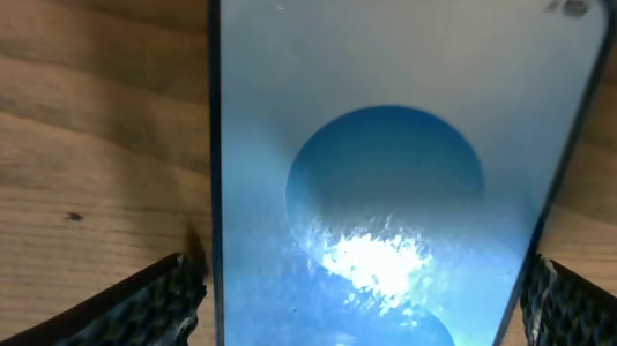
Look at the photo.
For the tool tip to get to the phone at (406, 65), move it 1cm right, 5cm up and 0cm forward.
